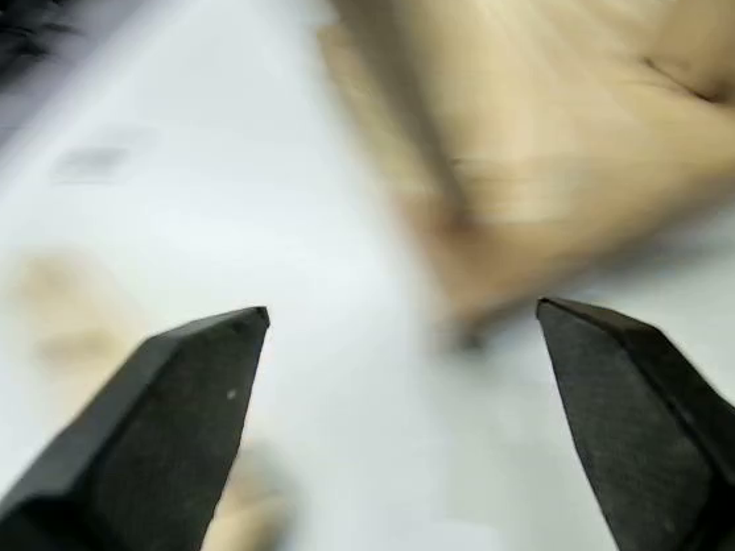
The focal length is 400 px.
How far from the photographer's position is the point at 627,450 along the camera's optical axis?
0.063 meters

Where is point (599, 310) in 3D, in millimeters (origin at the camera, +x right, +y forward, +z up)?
(47, 80, -7)

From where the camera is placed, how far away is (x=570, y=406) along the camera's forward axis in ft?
0.272

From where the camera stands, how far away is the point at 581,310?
0.082 m

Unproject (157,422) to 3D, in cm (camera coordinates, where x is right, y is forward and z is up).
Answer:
(-3.1, 5.8, -2.2)

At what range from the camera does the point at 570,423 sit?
8.3 cm

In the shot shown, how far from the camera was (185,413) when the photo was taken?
65 mm

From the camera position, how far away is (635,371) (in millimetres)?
60

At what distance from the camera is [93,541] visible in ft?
0.159

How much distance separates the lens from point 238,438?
82mm

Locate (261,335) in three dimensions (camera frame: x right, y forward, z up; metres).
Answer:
(-0.026, 0.097, -0.015)

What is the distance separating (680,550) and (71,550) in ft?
0.265

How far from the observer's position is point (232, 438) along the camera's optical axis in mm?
80
